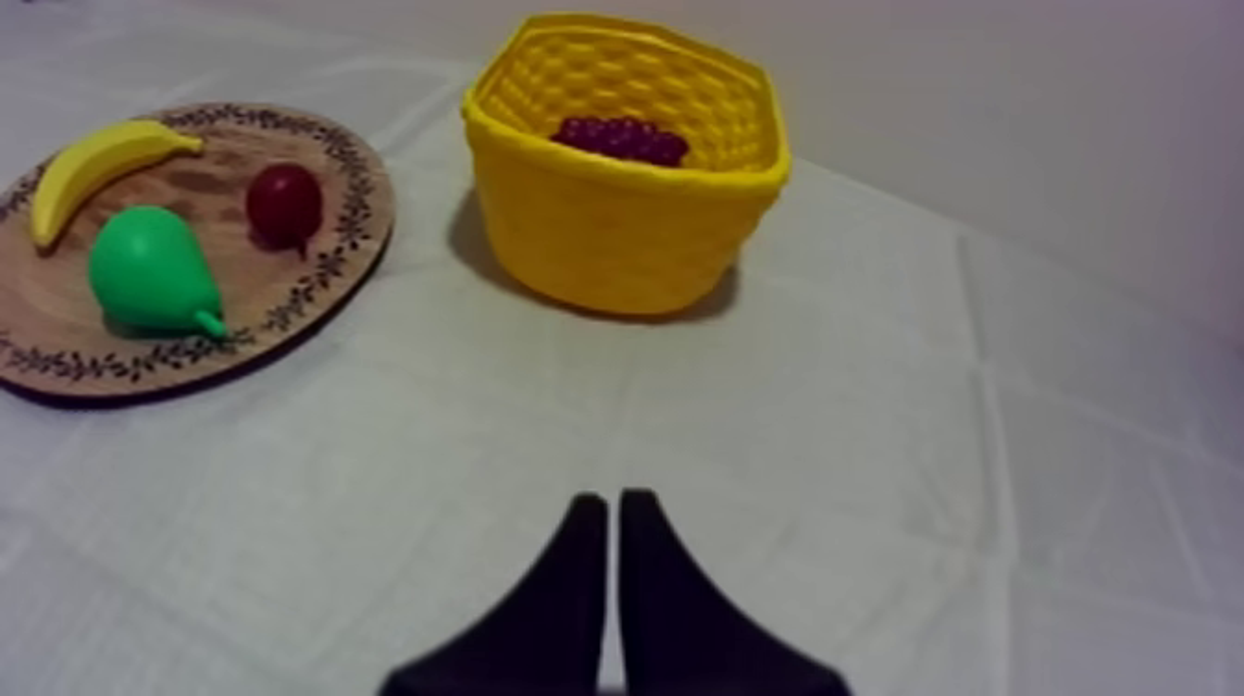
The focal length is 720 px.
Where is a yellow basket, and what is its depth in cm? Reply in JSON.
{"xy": [619, 232], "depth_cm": 36.0}
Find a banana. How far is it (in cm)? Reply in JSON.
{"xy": [123, 149], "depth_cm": 39.0}
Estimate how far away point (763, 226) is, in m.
0.521
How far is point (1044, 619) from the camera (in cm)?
32.0
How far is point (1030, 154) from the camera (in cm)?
57.7
